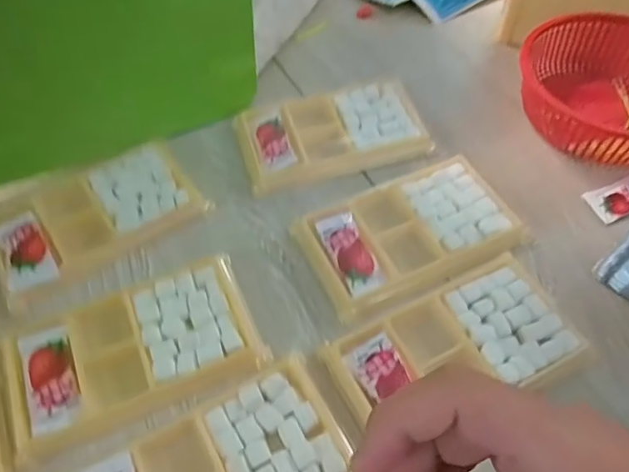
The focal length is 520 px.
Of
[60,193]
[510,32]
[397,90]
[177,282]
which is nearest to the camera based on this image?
[177,282]

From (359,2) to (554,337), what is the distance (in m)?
0.361

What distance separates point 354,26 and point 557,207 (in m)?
0.250

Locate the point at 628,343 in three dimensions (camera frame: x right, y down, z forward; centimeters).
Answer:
(18.0, 6.1, 30.4)

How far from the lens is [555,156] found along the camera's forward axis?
38.9cm

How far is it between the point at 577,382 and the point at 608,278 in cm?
7.4

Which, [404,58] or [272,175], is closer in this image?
[272,175]

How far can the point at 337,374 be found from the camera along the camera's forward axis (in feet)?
0.941

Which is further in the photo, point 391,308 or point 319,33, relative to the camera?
point 319,33

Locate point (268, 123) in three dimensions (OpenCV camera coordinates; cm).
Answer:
(-3.4, -8.5, 39.4)

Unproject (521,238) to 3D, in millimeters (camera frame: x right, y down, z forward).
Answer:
(134, 2, 341)

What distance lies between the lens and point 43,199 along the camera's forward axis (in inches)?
13.90

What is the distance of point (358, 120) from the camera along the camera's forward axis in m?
0.399

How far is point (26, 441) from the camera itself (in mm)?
267

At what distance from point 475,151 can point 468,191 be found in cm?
4.6

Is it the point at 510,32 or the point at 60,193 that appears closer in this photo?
the point at 60,193

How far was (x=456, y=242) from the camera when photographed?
331 millimetres

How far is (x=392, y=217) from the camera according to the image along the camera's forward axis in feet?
1.133

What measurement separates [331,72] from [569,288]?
10.04 inches

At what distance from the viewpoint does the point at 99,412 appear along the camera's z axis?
277 millimetres

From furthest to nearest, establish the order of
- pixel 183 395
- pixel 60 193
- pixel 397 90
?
pixel 397 90, pixel 60 193, pixel 183 395

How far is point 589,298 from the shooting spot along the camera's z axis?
0.321 m

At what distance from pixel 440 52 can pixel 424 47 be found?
0.049ft
